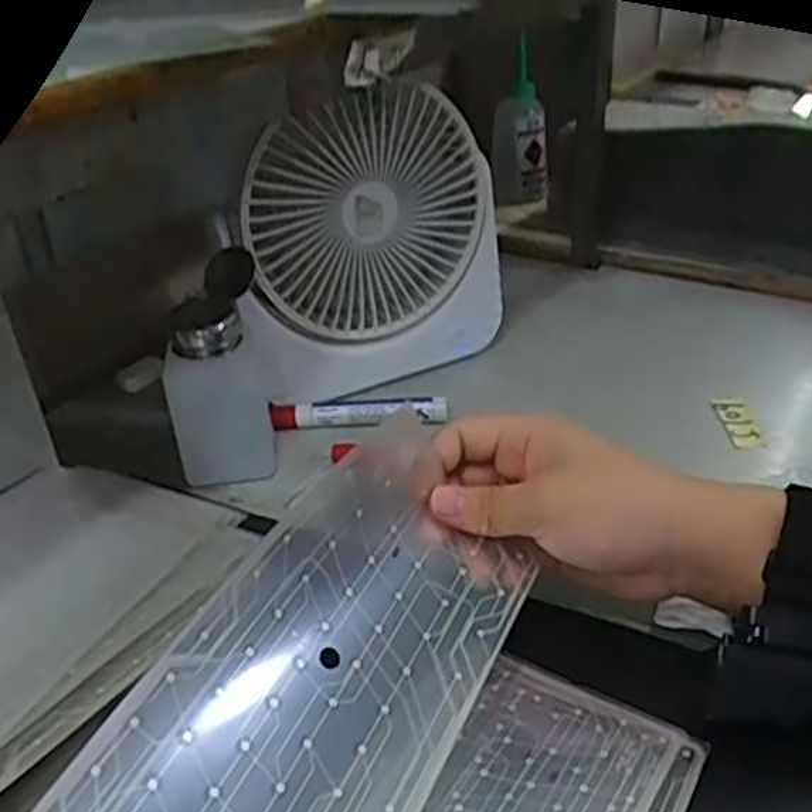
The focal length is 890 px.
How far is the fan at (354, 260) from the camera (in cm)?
59.2
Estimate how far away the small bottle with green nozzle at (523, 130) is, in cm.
92.8
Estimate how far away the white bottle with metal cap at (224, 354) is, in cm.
53.2
